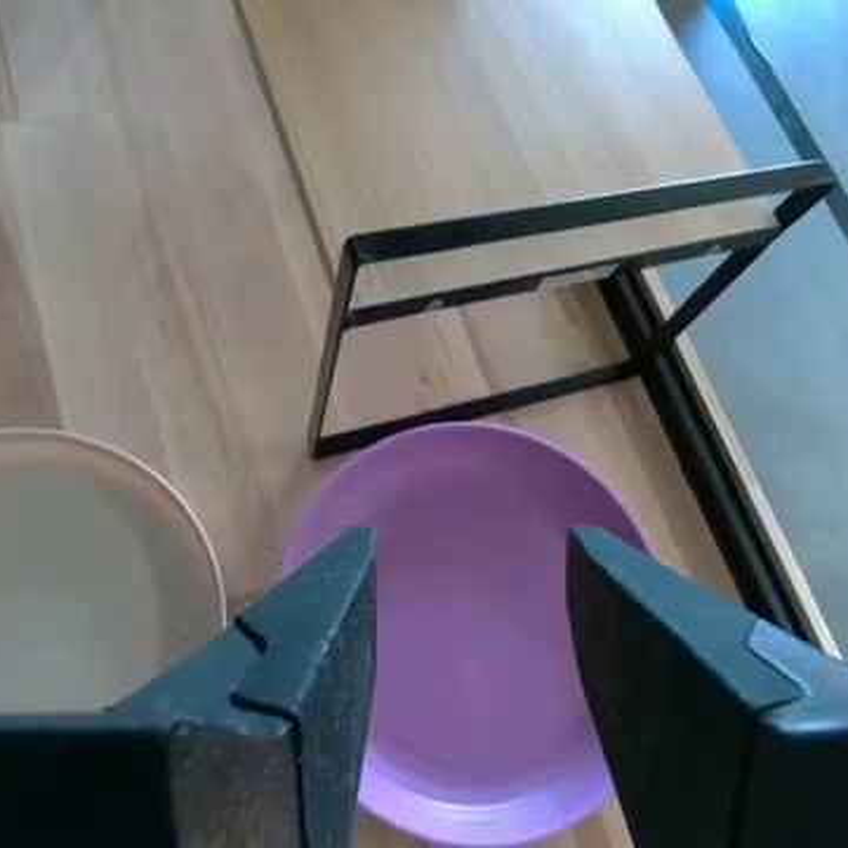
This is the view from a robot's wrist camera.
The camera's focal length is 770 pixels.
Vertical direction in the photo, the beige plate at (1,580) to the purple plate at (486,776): down.
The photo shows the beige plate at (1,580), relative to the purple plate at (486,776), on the left.
